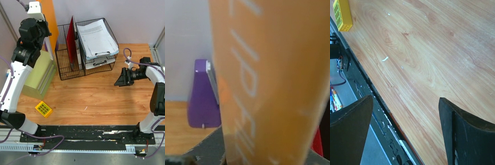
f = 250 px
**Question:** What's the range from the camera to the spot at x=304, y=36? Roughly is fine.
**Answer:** 4cm

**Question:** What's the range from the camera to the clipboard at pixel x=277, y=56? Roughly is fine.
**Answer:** 5cm

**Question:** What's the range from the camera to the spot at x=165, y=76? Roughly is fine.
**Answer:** 64cm

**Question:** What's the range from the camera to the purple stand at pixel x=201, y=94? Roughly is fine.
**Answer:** 57cm

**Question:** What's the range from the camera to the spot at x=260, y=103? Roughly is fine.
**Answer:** 5cm

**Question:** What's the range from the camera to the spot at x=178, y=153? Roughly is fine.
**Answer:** 62cm

